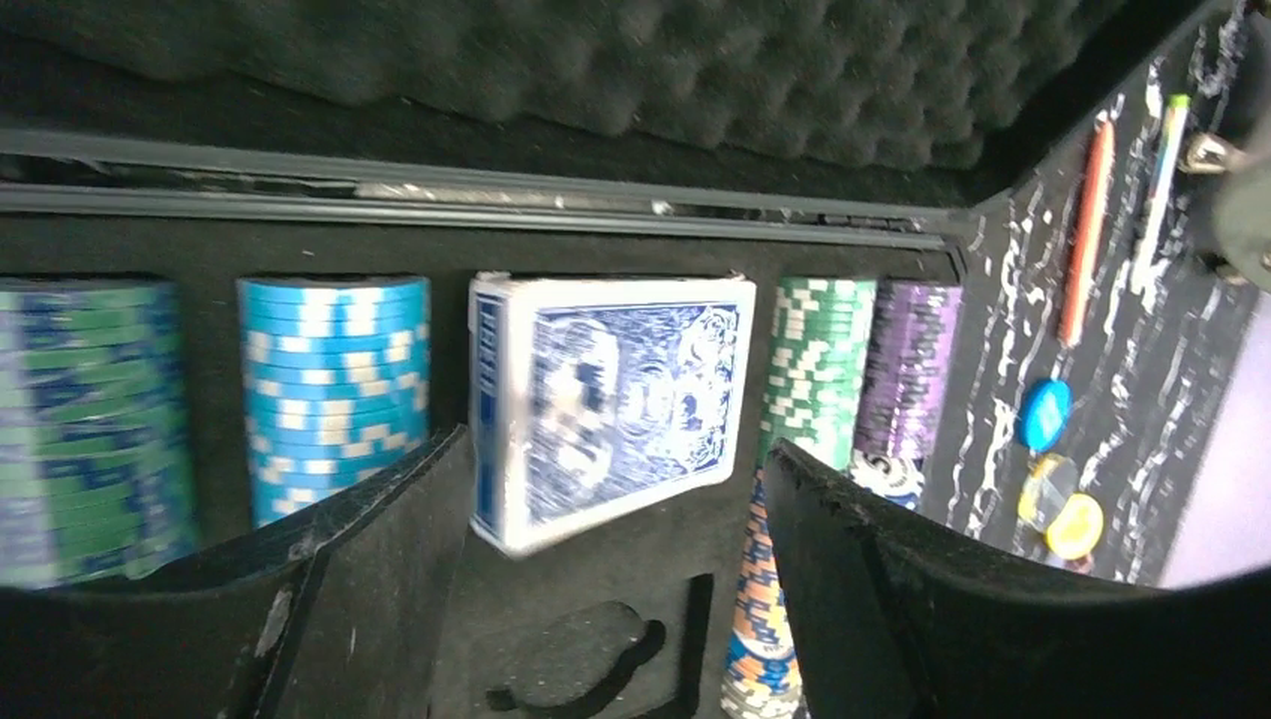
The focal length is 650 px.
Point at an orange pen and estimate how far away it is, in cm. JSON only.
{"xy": [1105, 138], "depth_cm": 38.1}
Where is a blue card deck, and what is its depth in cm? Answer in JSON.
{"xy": [606, 355], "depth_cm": 17.9}
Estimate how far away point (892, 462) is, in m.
0.268
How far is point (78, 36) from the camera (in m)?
0.113
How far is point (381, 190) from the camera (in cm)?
14.4
